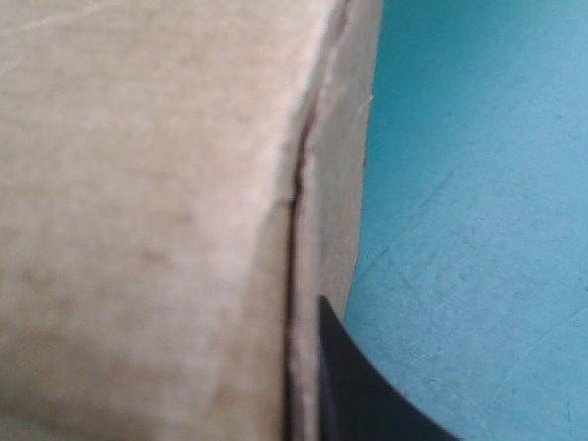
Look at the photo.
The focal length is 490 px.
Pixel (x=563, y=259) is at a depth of 22.9 centimetres.
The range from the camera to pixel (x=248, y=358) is 7.3 centimetres.
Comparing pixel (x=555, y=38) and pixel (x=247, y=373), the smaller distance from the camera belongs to pixel (x=247, y=373).
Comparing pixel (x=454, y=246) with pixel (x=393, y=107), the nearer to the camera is pixel (x=454, y=246).
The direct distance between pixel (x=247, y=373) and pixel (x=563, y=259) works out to 20.4 centimetres.
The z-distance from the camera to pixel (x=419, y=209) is 24.7 centimetres.
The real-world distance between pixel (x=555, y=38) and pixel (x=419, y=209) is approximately 13.5 centimetres.
